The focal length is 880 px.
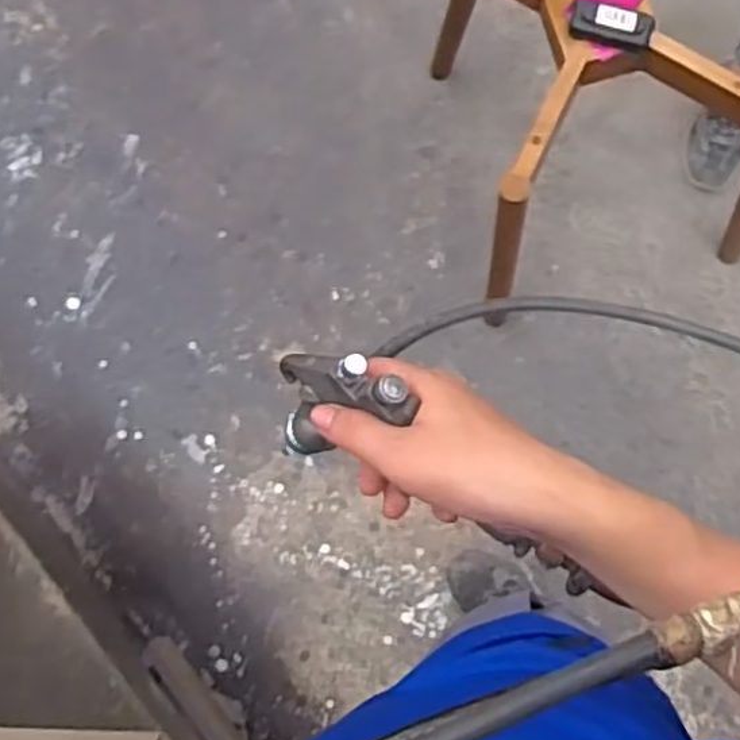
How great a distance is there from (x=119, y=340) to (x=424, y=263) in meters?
0.57

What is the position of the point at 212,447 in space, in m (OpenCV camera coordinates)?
(-0.275, 0.139, 1.584)

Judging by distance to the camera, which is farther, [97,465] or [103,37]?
[103,37]

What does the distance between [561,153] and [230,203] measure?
0.62 meters

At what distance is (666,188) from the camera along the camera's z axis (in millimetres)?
1507

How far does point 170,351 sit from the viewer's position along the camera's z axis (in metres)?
1.63

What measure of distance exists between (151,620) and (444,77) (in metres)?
1.11

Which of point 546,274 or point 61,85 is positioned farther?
point 61,85

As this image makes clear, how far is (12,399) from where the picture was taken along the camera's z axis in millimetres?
1657

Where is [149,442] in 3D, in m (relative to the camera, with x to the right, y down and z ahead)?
(-0.389, 0.130, 1.604)

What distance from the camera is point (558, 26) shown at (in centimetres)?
120.6

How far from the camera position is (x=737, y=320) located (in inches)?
59.63

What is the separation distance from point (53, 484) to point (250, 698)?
51.6 cm

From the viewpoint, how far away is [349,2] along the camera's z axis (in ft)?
5.66

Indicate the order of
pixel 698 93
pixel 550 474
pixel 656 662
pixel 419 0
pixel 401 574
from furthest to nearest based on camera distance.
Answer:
1. pixel 419 0
2. pixel 401 574
3. pixel 698 93
4. pixel 550 474
5. pixel 656 662

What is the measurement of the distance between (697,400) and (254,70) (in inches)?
40.86

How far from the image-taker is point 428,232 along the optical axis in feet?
5.23

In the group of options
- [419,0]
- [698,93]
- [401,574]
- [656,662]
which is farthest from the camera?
[419,0]

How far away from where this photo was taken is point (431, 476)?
42.2 centimetres

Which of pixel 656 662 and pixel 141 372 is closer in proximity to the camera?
pixel 656 662

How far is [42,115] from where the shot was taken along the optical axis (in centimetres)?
176.4

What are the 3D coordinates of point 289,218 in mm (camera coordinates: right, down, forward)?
(-145, -279, 1658)

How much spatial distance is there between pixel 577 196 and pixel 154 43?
2.866 ft
